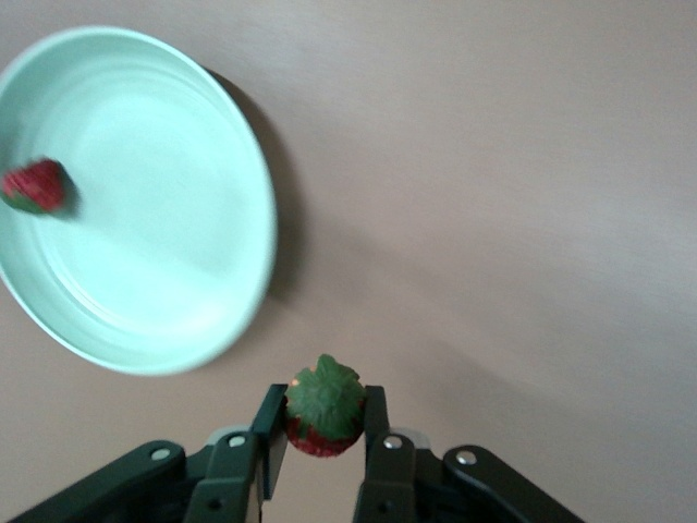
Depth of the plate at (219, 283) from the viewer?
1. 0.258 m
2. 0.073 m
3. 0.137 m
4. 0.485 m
1

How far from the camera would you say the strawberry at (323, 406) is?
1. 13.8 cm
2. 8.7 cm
1

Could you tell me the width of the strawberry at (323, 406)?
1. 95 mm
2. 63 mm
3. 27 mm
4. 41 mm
3

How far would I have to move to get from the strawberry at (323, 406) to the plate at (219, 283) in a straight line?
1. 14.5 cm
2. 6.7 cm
1

